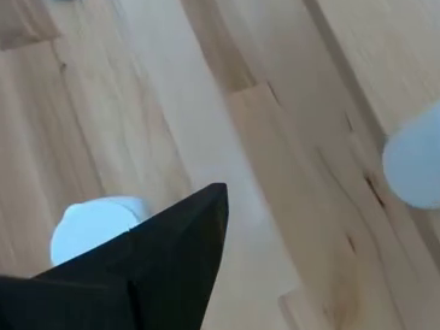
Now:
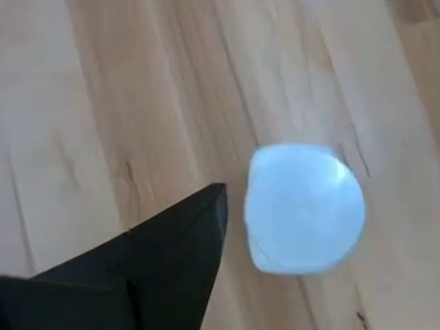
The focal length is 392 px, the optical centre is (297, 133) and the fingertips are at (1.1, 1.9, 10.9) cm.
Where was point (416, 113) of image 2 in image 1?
[240, 161]
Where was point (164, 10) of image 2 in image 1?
[24, 99]
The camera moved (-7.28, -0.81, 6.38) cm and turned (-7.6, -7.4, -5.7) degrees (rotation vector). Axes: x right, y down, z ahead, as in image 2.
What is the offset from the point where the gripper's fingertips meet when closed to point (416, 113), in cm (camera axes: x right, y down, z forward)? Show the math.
In image 1: (240, 161)
Lens distortion: small
Without the rotation = (240, 161) rotated by (7.6, 7.4, 5.7) degrees = (291, 106)
Shift in x = 291 − 416 = -125 px
Pixels from centre = 291 − 297 = -6 px
Depth = (focal length × move right − pixels from centre × move ahead) ÷ shift = (392 × (-7.28) − (-6) × 6.38) ÷ (-125) = (-2853.76 − (-38.28)) ÷ (-125) = -2815.48 ÷ (-125) = 22.5 cm
Right of the camera = (x − centre x) × depth ÷ focal length = (416 − 297) × 22.5 ÷ 392 = 6.8 cm
Down from the camera = (y − centre y) × depth ÷ focal length = (113 − 133) × 22.5 ÷ 392 = -1.1 cm
From the fingertips = (right, down, depth) − fingertips = (6.8, -1.1, 22.5) − (1.1, 1.9, 10.9) = (5.7, -3.0, 11.6) cm
Would closing now pinch that exact spot? no
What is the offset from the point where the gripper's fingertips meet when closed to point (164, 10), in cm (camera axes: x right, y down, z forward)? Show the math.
In image 1: (24, 99)
Lens distortion: small
Without the rotation = (24, 99) rotated by (7.6, 7.4, 5.7) degrees = (95, 27)
Shift in x = 95 − 164 = -69 px
Pixels from centre = 95 − 297 = -202 px
Depth = (focal length × move right − pixels from centre × move ahead) ÷ shift = (392 × (-7.28) − (-202) × 6.38) ÷ (-69) = (-2853.76 − (-1288.76)) ÷ (-69) = -1565 ÷ (-69) = 22.7 cm
Right of the camera = (x − centre x) × depth ÷ focal length = (164 − 297) × 22.7 ÷ 392 = -7.7 cm
Down from the camera = (y − centre y) × depth ÷ focal length = (10 − 133) × 22.7 ÷ 392 = -7.1 cm
From the fingertips = (right, down, depth) − fingertips = (-7.7, -7.1, 22.7) − (1.1, 1.9, 10.9) = (-8.8, -9.0, 11.8) cm
Would closing now pinch that exact spot? no
